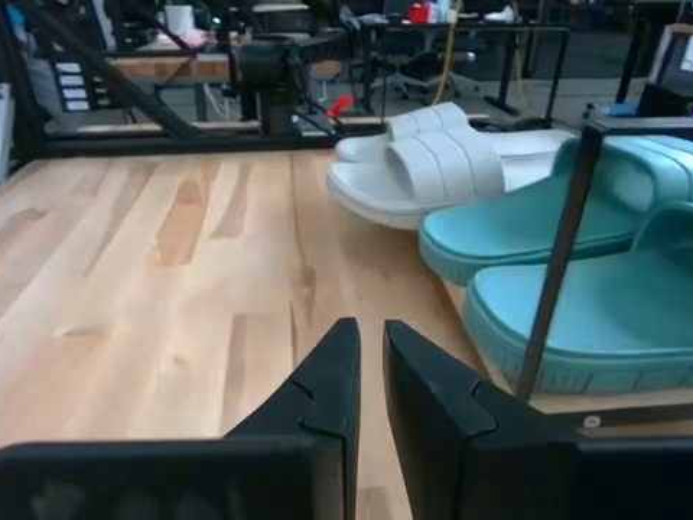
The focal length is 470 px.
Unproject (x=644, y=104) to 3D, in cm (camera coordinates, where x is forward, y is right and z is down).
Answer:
(327.0, 206.6, -107.7)

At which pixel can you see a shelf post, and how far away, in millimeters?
(556,260), 184 millimeters

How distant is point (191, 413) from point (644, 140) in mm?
360

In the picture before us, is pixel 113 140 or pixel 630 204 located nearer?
pixel 630 204

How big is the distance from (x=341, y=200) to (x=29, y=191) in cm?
42.2

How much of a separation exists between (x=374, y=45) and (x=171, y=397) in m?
4.687

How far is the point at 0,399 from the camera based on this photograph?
0.285 metres

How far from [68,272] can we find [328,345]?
1.337 ft

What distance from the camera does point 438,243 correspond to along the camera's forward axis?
32.2cm

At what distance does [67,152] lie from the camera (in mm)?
686

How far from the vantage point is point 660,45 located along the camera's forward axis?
356.1cm

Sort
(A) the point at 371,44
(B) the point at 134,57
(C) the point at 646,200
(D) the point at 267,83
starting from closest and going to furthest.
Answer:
(C) the point at 646,200, (D) the point at 267,83, (B) the point at 134,57, (A) the point at 371,44

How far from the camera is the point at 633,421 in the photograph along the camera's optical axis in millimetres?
241

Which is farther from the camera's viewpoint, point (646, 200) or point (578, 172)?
point (646, 200)

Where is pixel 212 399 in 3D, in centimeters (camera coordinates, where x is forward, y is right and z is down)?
(29.0, -8.3, 8.6)

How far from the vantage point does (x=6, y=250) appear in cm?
44.6

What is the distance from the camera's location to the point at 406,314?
0.368 metres

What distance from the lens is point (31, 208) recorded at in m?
0.530
